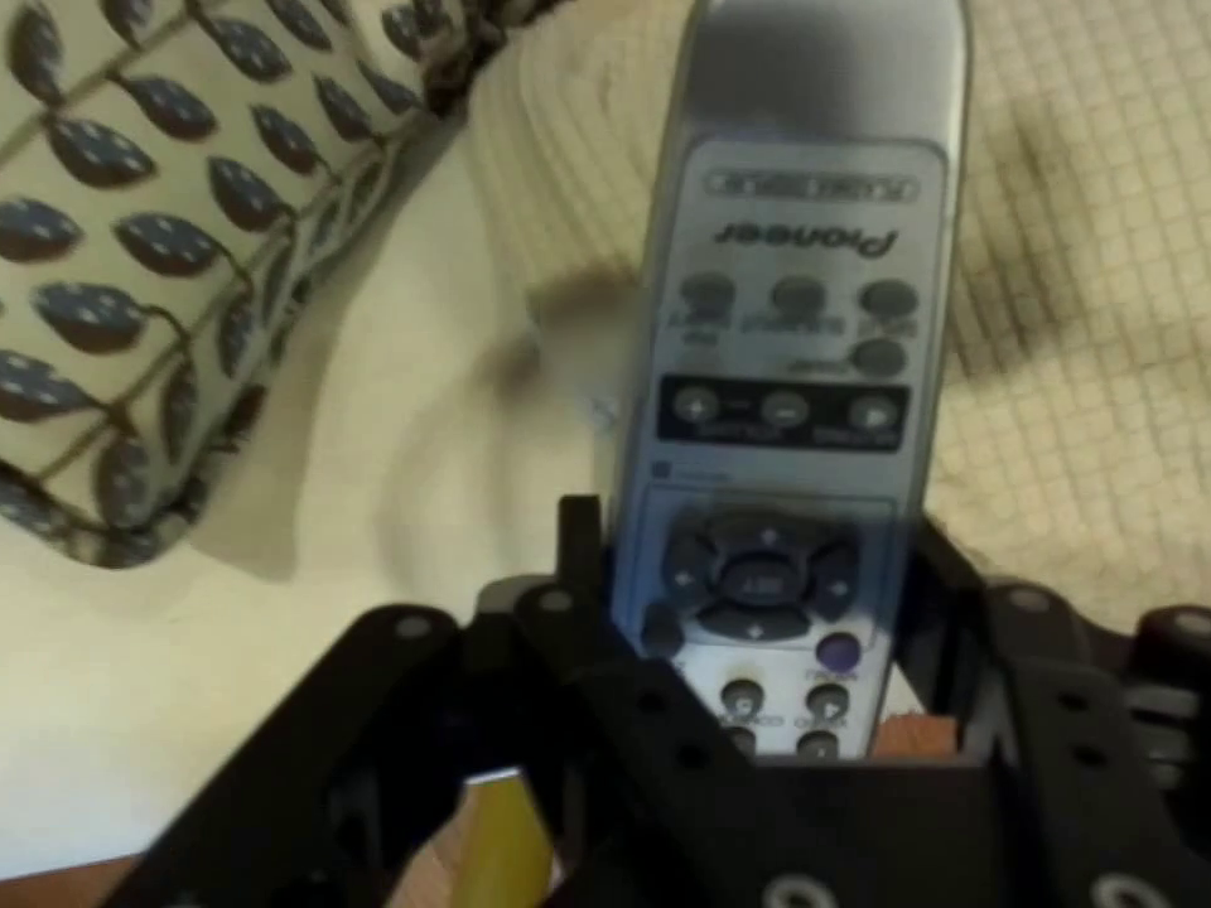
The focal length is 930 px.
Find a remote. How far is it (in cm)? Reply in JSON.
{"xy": [802, 222], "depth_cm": 13.4}
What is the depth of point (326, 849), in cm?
8.5
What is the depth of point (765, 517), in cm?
14.0
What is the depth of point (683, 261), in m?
0.135
